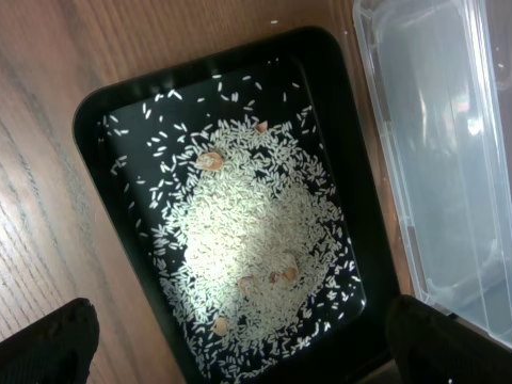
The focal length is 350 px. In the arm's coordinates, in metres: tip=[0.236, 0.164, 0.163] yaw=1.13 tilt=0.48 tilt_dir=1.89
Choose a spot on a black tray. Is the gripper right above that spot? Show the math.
Black tray: at (345, 353)
Spot straight below the gripper: (157, 208)
Error right in the picture ≈ 0.167 m
Error up in the picture ≈ -0.145 m
Picture right, in the arm's axes = (cos(yaw), sin(yaw)) = (cos(1.13), sin(1.13)) = (0.427, 0.904)
Picture up, in the arm's axes = (-sin(yaw), cos(yaw)) = (-0.904, 0.427)
Move = error right × picture right + error up × picture up = 0.167 × (0.427, 0.904) + (-0.145) × (-0.904, 0.427) = (0.202, 0.089) m
Target = tip + move = (0.236, 0.164) + (0.202, 0.089) = (0.438, 0.253) m
Distance to move = √(0.202² + 0.089²) = 0.221 m
Lined up (within 0.02 m)? 0.221 ≥ 0.02, so no
